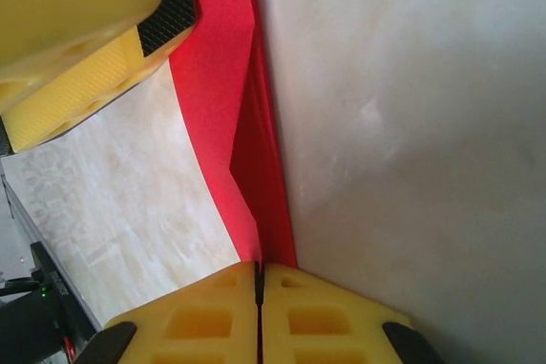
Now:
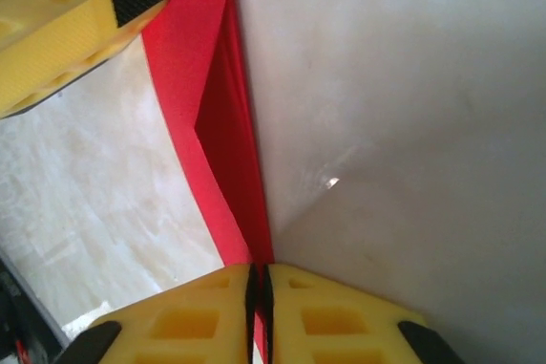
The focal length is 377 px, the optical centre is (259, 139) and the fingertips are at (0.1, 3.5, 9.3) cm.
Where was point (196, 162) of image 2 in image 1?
[226, 196]
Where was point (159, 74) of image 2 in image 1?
[188, 104]
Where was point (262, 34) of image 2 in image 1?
[291, 65]
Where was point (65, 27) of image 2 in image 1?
[91, 60]
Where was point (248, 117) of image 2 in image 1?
[276, 151]
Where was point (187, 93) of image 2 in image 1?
[217, 129]
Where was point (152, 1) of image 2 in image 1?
[178, 28]
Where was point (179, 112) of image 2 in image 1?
[210, 147]
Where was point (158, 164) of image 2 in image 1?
[189, 188]
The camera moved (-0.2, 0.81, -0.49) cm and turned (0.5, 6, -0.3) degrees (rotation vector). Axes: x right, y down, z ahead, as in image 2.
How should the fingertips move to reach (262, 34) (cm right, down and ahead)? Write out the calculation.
Match in image 1: (291, 65)
Lens distortion: small
With the camera's turn undone = (291, 65) rotated by (-0.5, -6, 0.3) degrees = (252, 69)
Shift in y = 69 - 34 = 35 px
Pixels from centre = 69 - 139 = -70 px
Depth = (focal length · move down - pixels from centre · move ahead) / shift = (377 · 0.81 - (-70) · (-0.49)) / 35 = (305.37 - 34.3) / 35 = 271.07 / 35 = 7.7 cm
Right of the camera = (x - centre x) · depth / focal length = (262 - 259) · 7.7 / 377 = 0.1 cm
Down from the camera = (y - centre y) · depth / focal length = (34 - 139) · 7.7 / 377 = -2.1 cm
Offset = (right, down, depth) - fingertips = (0.1, -2.1, 7.7) - (0.1, 3.5, 9.3) = (0.0, -5.6, -1.6) cm
Between the fingers? no
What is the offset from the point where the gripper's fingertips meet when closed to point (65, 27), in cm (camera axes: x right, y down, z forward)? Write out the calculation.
Match in image 1: (91, 60)
Lens distortion: small
With the camera's turn undone = (91, 60) rotated by (-0.5, -6, 0.3) degrees = (42, 58)
Shift in y = 58 - 27 = 31 px
Pixels from centre = 58 - 139 = -81 px
Depth = (focal length · move down - pixels from centre · move ahead) / shift = (377 · 0.81 - (-81) · (-0.49)) / 31 = (305.37 - 39.69) / 31 = 265.68 / 31 = 8.6 cm
Right of the camera = (x - centre x) · depth / focal length = (65 - 259) · 8.6 / 377 = -4.4 cm
Down from the camera = (y - centre y) · depth / focal length = (27 - 139) · 8.6 / 377 = -2.6 cm
Offset = (right, down, depth) - fingertips = (-4.4, -2.6, 8.6) - (0.1, 3.5, 9.3) = (-4.5, -6.1, -0.7) cm
Between the fingers? no
